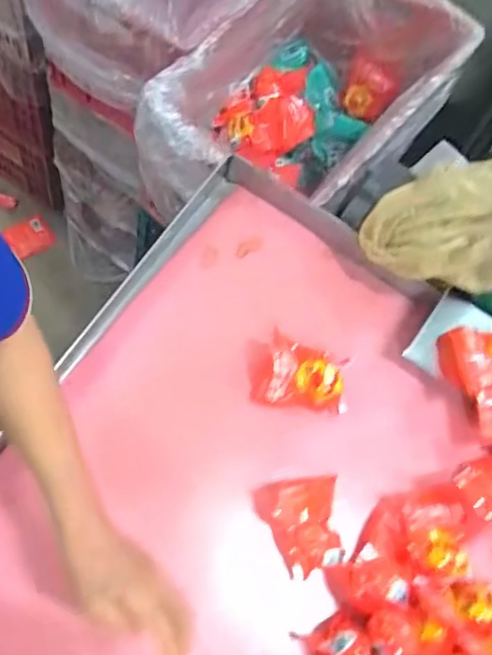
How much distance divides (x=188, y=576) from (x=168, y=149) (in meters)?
0.607

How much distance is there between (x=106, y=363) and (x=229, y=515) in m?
0.246

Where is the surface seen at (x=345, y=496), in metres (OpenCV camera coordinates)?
(0.117, 0.210, 0.694)

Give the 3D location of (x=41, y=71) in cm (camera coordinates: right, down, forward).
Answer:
(-42.1, -50.1, 119.9)

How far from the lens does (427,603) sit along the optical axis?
63.7 cm

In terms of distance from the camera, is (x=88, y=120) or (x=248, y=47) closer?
(x=248, y=47)

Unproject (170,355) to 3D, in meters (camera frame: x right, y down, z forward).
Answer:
(-0.100, 0.040, 0.726)

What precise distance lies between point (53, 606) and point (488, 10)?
2279mm

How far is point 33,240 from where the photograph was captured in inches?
63.97

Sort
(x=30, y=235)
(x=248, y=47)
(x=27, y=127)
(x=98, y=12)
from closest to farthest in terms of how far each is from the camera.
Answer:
(x=98, y=12) < (x=248, y=47) < (x=27, y=127) < (x=30, y=235)

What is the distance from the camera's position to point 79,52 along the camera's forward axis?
3.352 feet

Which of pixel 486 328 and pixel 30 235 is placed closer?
pixel 486 328

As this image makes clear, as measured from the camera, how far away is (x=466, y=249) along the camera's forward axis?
75.5 centimetres

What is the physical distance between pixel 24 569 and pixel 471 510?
1.753 ft

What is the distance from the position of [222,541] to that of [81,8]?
0.826 meters

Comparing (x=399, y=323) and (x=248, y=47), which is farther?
(x=248, y=47)

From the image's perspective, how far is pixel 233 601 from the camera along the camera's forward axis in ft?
2.093

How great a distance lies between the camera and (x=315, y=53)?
1.219 meters

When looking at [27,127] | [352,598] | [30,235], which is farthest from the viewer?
[30,235]

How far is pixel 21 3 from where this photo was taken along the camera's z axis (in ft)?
3.481

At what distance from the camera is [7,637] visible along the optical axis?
0.542 metres

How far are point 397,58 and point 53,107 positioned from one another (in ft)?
2.171

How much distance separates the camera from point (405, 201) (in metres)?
0.771
